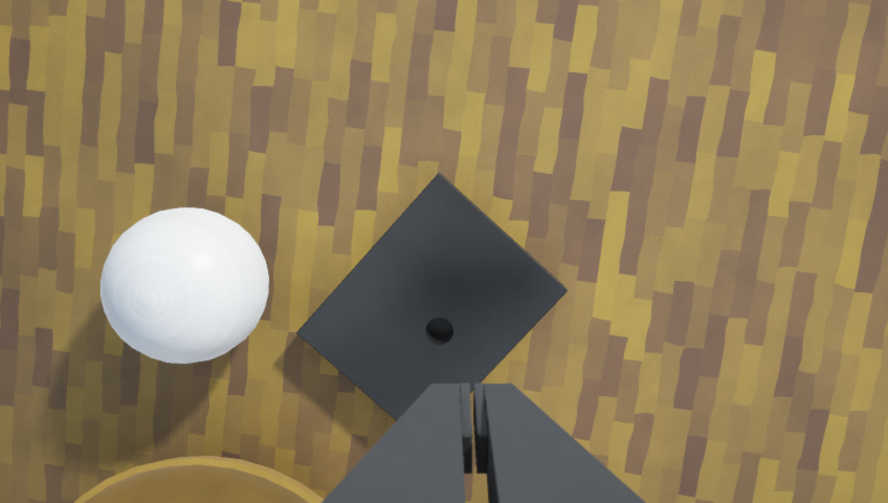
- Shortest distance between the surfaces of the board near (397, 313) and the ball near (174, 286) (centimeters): 2 centimeters
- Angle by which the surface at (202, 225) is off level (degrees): 65 degrees
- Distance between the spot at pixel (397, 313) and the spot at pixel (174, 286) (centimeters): 9 centimeters
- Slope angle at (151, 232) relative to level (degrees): 50 degrees
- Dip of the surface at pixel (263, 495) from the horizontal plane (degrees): 30 degrees
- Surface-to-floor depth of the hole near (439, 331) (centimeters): 1 centimeter
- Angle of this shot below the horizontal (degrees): 83 degrees
